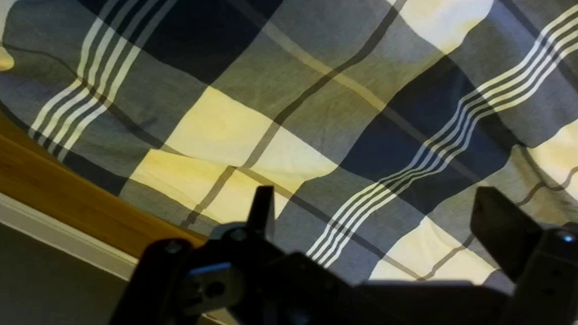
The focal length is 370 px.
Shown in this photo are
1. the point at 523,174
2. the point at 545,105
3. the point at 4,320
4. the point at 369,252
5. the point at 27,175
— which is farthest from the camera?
the point at 27,175

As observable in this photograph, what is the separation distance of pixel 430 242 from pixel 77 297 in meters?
1.460

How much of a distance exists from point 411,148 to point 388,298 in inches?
13.06

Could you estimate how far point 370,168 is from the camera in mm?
411

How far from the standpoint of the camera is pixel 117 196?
1.351 feet

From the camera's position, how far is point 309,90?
1.142ft

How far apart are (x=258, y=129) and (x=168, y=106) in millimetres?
86

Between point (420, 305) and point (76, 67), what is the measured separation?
1.130ft

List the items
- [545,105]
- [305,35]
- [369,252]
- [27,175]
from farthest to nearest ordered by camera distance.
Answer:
[27,175]
[369,252]
[545,105]
[305,35]

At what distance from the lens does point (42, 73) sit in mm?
341

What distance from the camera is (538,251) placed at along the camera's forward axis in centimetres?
10.0

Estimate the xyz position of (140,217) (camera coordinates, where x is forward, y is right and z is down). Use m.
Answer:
(1.509, -0.599, 0.220)

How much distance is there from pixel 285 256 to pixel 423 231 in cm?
42.3

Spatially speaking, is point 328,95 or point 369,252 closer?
point 328,95

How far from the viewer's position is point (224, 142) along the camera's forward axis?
1.203 ft

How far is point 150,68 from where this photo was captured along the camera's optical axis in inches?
12.47

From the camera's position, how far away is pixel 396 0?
0.292 meters

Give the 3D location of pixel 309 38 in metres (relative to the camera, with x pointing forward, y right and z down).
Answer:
(0.309, 0.017, -0.104)

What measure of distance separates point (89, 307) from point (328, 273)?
1.671 metres

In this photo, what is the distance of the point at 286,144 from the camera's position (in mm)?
381

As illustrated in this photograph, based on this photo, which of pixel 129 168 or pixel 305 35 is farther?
pixel 129 168

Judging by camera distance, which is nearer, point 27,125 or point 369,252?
point 27,125

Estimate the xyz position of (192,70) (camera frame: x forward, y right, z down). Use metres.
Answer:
(0.319, -0.083, -0.079)
